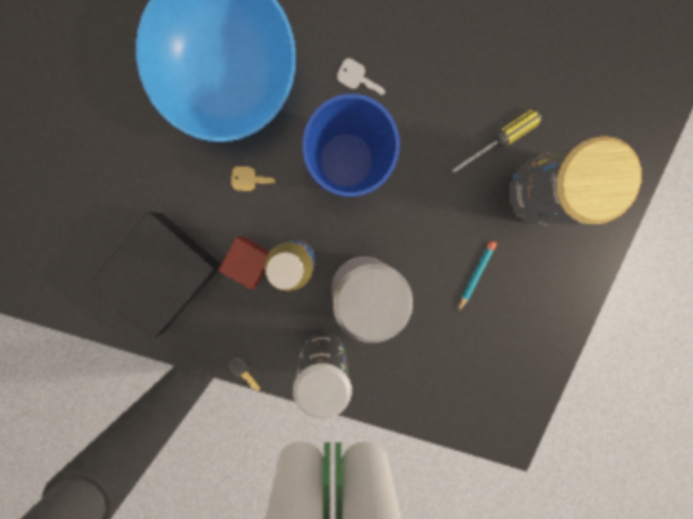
<question>What's the distance to the cup at (351,145) from the camera position? Reply in plain English.</question>
<answer>Measured from the camera, the cup at (351,145) is 49.7 cm away.</answer>
<question>Which one's nearer, the bottle at (288,265) or the key at (248,178)? Reply in plain English.</question>
<answer>Of the bottle at (288,265) and the key at (248,178), the shallower in depth is the bottle.</answer>
<question>Based on this photo, what's the distance between the bottle at (288,265) and the block at (244,263)? Reply in plain English.</question>
<answer>Taking depth into account, the bottle at (288,265) and the block at (244,263) are 11.4 cm apart.</answer>
<question>I'd like the distance from the camera to the can at (371,299). Reply in plain English.</question>
<answer>Seen from the camera, the can at (371,299) lies at a depth of 40.1 cm.</answer>
<question>Is the block at (244,263) less than 35 cm away from where the picture was taken? (yes/no)</question>
<answer>no</answer>
<question>How far away does the spot at (545,83) sit from the point where this was shot? Reply in plain English.</question>
<answer>The distance between the lens and the spot at (545,83) is 50.7 cm.</answer>
